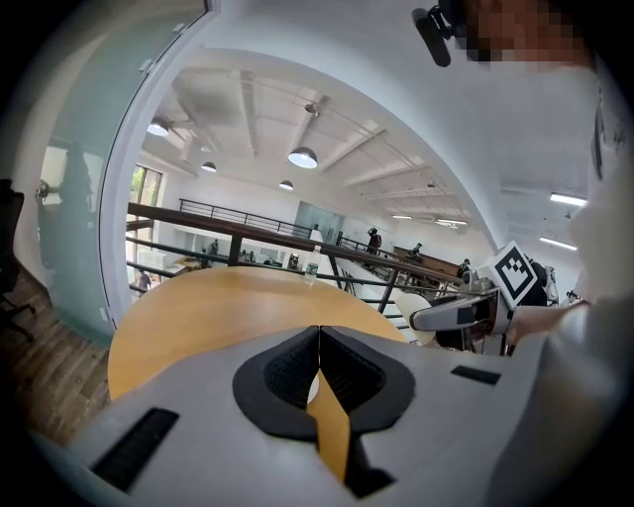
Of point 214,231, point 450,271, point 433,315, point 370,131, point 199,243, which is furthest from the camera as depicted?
point 199,243

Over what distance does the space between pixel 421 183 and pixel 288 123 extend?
4.940m

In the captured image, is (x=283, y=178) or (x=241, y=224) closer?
(x=241, y=224)

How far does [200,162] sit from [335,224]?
730.8 centimetres

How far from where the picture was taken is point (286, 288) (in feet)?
2.411

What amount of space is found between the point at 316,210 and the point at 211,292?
713.7 cm

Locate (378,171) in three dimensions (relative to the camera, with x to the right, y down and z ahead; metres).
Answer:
(2.409, -3.077, 5.145)

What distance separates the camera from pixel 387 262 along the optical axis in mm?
1262

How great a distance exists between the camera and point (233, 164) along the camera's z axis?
613.0 cm

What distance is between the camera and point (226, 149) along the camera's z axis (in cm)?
541.2

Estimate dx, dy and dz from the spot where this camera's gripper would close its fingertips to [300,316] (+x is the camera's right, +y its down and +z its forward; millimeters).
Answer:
(-68, 193, 426)

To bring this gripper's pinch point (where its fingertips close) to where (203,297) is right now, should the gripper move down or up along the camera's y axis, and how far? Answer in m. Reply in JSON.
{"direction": "down", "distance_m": 0.114}

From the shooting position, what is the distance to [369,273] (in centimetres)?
575.6

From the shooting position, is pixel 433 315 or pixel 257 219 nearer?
pixel 433 315

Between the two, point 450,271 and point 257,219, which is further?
point 257,219

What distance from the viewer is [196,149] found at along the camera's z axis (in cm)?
306.8

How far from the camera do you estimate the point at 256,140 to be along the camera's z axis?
15.848 feet

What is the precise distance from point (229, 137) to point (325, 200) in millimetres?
5210

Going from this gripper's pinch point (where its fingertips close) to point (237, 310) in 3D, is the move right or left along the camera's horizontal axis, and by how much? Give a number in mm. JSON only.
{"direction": "left", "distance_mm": 279}

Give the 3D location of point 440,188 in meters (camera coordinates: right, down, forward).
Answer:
(3.813, -1.933, 3.638)

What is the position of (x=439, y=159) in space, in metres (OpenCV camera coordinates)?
(1.381, -1.030, 1.245)

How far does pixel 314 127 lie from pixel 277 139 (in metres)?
1.662

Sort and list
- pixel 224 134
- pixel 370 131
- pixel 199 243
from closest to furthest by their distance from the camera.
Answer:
pixel 370 131 → pixel 224 134 → pixel 199 243

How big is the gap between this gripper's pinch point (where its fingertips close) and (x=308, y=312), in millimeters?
510

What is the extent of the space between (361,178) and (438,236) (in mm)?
4562

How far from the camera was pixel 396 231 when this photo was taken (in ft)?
25.358

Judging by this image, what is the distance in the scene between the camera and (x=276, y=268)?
3.190ft
